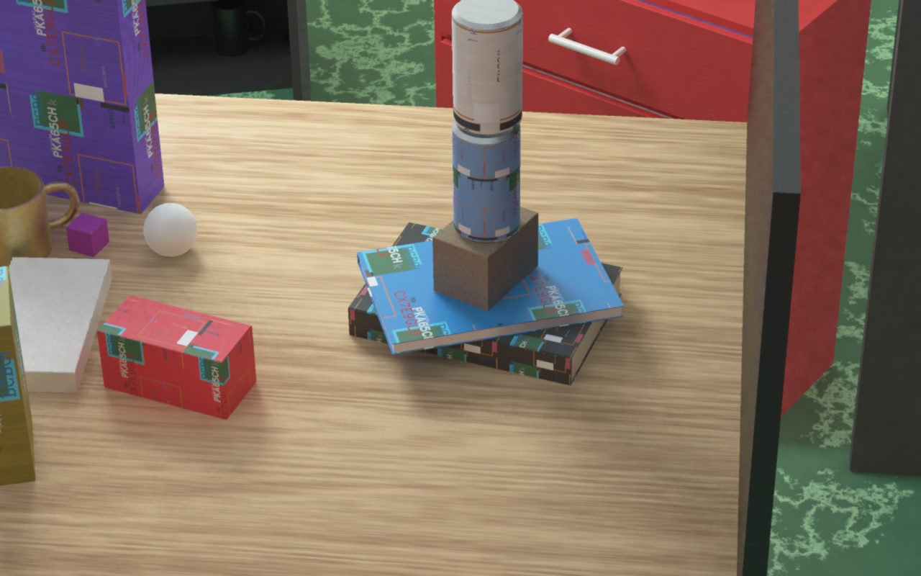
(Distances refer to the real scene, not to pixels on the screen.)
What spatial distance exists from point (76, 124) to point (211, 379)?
41.5 cm

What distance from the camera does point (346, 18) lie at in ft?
14.19

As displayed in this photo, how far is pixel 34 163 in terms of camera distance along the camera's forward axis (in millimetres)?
2548

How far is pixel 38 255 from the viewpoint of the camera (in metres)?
2.46

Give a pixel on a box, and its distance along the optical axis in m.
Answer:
(484,263), 2.272 m

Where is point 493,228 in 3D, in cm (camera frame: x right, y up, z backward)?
(3.3, 5.8, -227.0)

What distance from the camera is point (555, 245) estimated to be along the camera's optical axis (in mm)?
2396

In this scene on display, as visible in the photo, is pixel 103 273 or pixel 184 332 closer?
pixel 184 332

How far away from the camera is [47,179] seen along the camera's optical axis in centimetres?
255.5

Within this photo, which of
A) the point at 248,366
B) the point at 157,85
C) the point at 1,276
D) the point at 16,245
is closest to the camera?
the point at 1,276

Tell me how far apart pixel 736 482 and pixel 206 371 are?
0.51 m

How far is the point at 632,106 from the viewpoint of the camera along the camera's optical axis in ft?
10.31

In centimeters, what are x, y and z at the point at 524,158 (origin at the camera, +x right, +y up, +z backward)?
(7.2, 14.6, -261.9)

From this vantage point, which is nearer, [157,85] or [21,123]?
[21,123]

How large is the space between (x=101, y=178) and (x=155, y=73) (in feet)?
5.42

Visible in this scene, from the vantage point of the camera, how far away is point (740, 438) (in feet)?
7.25

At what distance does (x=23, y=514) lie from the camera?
7.025 feet

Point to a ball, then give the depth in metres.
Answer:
[170, 230], 2.433 metres

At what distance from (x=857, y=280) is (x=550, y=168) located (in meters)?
1.17
